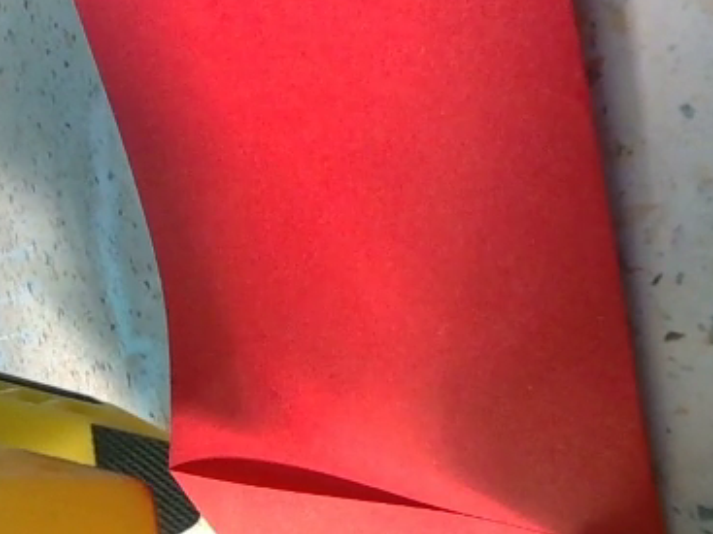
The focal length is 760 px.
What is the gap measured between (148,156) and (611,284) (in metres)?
0.096

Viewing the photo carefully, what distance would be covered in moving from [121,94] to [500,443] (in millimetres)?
100

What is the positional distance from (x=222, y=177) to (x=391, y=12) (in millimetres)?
46

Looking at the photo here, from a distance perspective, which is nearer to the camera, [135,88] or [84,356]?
[135,88]

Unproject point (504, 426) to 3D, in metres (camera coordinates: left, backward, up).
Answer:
(-0.018, -0.093, -0.020)

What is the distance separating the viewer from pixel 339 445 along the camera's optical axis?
0.119m

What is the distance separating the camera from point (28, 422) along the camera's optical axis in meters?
0.150

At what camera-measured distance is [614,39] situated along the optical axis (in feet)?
0.245

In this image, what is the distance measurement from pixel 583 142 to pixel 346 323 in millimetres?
47

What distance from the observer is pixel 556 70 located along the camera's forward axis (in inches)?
3.09

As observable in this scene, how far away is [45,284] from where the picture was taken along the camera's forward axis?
23.6 centimetres

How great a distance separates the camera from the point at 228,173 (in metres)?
0.126

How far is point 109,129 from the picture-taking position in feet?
0.568

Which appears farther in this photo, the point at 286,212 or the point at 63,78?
the point at 63,78

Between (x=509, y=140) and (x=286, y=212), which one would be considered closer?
(x=509, y=140)

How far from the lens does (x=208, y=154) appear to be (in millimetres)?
130

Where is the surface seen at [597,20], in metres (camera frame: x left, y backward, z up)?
(-0.024, -0.076, 0.024)

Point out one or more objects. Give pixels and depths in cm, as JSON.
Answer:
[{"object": "paper", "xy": [387, 232], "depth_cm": 10.1}]
